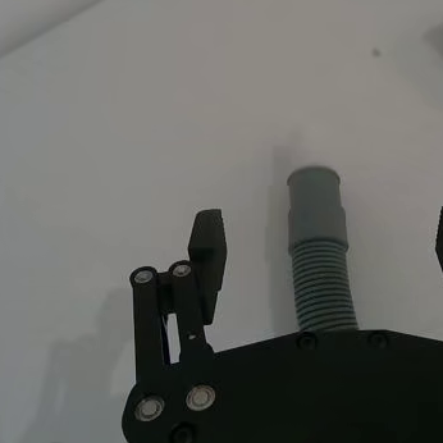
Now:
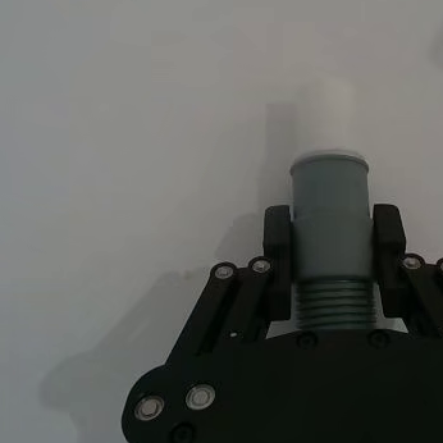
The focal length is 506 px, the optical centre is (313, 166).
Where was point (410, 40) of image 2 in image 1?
[344, 99]
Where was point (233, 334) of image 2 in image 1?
on the gripper
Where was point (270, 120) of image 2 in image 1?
[247, 150]
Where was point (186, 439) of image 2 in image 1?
on the gripper
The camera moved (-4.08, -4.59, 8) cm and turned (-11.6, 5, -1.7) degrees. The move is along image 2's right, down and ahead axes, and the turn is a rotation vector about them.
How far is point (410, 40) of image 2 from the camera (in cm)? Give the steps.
In image 1: (344, 99)
Lens distortion: small
Corrected for the turn = (344, 99) rotated by (11.6, -5, 1.7) degrees = (304, -9)
Disparity in x = 304 − 410 = -106 px
Pixels from centre = 304 − 313 = -9 px
Depth = (focal length × move right − pixels from centre × move ahead) / disparity = (506 × (-4.08) − (-9) × 8) / (-106) = (-2064.48 − (-72)) / (-106) = -1992.48 / (-106) = 18.8 cm
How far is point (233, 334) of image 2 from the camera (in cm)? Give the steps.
In image 1: it moves with the camera, so can't triangulate
Estimated depth ≈ 12.4 cm
